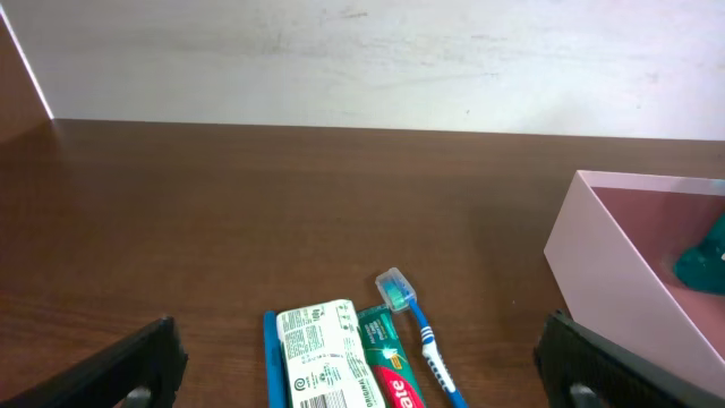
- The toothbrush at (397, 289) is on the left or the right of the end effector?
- Right, I think.
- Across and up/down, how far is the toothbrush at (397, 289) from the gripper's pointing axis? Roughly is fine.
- Move the gripper 3 centimetres to the right and 12 centimetres down.
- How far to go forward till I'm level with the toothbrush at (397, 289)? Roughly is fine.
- 17 centimetres more.
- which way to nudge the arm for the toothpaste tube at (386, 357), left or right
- Right, I think.
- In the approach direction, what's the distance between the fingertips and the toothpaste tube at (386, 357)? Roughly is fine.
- Still 11 centimetres.
